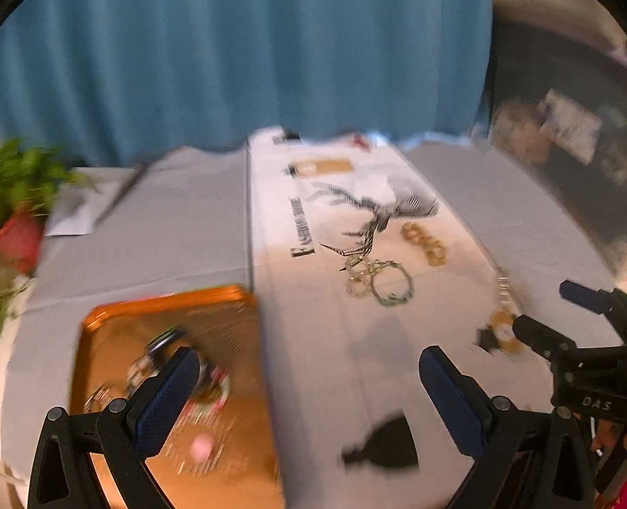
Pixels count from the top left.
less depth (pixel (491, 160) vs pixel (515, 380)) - Pixel (515, 380).
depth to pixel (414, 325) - 25.3 cm.
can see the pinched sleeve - No.
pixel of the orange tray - (234, 472)
